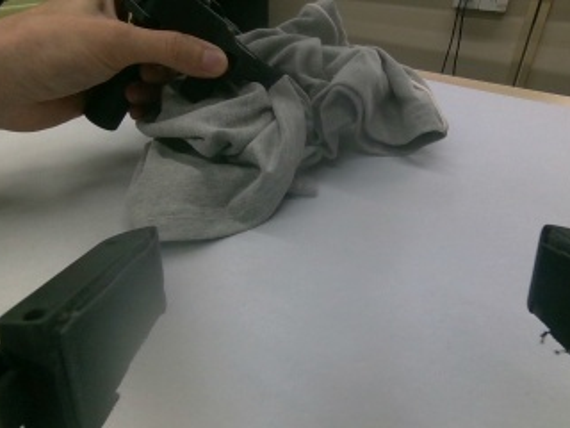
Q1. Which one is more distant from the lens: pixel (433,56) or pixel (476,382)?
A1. pixel (433,56)

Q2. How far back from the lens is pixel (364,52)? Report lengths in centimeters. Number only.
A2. 25.9

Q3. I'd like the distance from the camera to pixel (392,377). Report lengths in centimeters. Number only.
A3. 14.4

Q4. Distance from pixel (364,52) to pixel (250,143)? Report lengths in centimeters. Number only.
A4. 10.9

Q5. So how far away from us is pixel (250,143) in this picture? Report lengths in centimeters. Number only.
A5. 22.0

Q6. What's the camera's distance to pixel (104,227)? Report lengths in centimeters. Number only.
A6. 22.5

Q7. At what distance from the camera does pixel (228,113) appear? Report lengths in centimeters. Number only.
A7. 22.5

